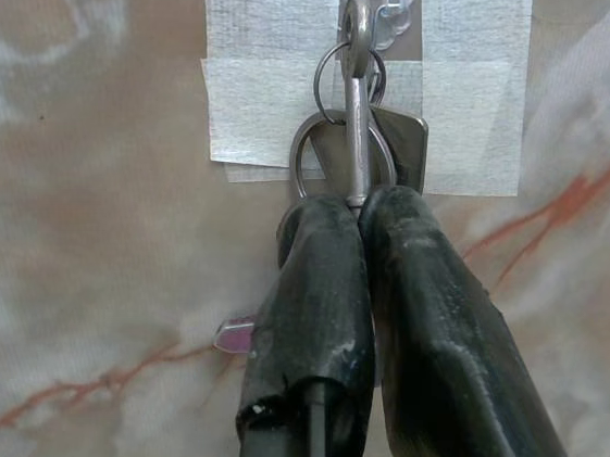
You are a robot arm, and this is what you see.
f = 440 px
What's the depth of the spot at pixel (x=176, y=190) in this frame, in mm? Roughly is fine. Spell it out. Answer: One hundred eighteen millimetres
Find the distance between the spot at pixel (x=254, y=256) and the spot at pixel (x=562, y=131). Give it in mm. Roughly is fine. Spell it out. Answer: One hundred four millimetres
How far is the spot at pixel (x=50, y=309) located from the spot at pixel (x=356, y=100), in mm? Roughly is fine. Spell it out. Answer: One hundred one millimetres
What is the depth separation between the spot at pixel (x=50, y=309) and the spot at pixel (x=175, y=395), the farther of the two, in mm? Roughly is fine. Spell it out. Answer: Twenty-one millimetres
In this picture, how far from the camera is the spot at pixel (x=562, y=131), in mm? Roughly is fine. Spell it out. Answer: One hundred thirty-five millimetres
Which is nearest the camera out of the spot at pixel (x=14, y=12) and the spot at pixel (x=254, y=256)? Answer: The spot at pixel (x=14, y=12)
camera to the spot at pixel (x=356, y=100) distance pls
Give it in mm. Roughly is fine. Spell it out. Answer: One hundred six millimetres
